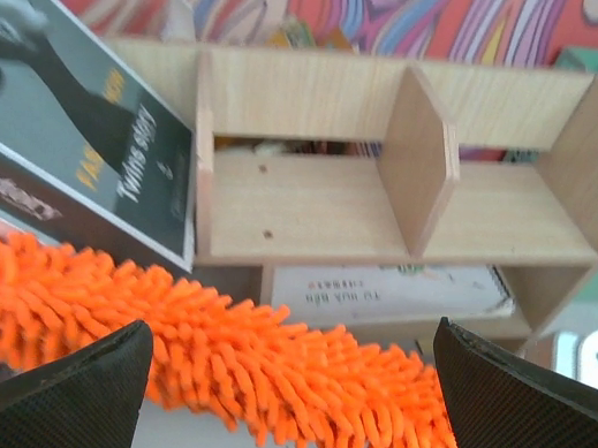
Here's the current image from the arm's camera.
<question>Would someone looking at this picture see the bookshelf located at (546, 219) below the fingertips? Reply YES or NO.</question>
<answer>NO.</answer>
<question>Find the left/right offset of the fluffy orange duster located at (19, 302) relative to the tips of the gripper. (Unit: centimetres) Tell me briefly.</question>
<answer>Around 14.8 centimetres left.</answer>
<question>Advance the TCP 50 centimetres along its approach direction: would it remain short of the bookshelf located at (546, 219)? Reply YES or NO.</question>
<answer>NO.</answer>
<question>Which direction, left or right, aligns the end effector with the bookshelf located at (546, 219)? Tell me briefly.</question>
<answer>right</answer>
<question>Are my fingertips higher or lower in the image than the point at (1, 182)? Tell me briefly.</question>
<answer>The fingertips are lower in the image.</answer>
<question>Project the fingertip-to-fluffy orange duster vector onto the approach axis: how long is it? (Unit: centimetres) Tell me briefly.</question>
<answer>6.2 centimetres ahead.</answer>
